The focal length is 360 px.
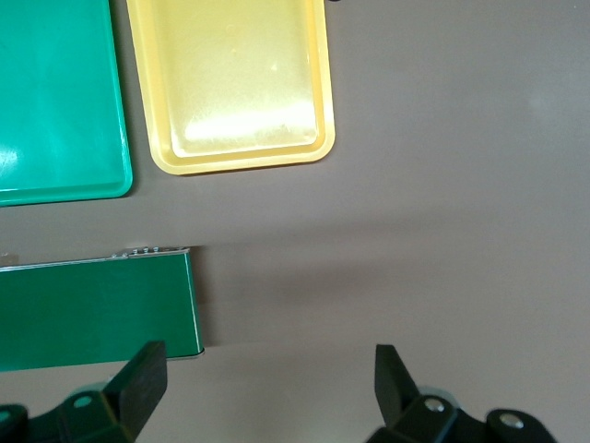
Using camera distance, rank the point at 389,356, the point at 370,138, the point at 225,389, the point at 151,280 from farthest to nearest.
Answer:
the point at 225,389 → the point at 370,138 → the point at 151,280 → the point at 389,356

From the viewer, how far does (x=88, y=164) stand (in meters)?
0.536

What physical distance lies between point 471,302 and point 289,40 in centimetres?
49.1

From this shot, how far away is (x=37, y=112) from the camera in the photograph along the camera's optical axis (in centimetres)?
52.5

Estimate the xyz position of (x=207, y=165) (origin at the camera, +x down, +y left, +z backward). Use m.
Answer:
(-0.083, 0.129, -0.515)

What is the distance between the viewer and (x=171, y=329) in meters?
0.508

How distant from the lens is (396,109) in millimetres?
526

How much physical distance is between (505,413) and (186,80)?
1.773ft

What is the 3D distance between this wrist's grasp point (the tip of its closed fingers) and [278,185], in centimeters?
39.6

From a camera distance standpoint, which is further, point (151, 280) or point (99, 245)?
point (99, 245)

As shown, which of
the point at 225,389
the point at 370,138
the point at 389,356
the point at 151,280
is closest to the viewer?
the point at 389,356

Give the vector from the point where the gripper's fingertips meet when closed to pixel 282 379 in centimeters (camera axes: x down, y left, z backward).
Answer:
(20.0, 1.4, -42.5)

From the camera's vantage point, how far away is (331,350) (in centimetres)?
58.2

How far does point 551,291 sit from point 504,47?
384mm

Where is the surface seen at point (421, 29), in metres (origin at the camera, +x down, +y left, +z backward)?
(-0.278, -0.179, -0.510)

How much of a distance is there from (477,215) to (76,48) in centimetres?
64.8

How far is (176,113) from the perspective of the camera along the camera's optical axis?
0.525m

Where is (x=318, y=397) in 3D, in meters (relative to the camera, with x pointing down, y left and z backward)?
(0.292, -0.035, -0.594)

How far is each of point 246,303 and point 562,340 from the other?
522 millimetres

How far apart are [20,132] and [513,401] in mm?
897

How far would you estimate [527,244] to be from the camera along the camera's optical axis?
557 millimetres

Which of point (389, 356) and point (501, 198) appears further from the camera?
point (501, 198)

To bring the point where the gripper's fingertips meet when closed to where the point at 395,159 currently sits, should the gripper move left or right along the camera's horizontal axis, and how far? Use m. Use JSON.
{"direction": "right", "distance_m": 0.159}

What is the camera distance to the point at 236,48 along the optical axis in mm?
512

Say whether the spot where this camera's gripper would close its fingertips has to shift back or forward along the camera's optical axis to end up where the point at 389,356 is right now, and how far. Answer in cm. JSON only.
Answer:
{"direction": "back", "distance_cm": 3.2}

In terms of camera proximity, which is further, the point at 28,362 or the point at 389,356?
the point at 28,362

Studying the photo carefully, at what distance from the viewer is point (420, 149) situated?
53.5 cm
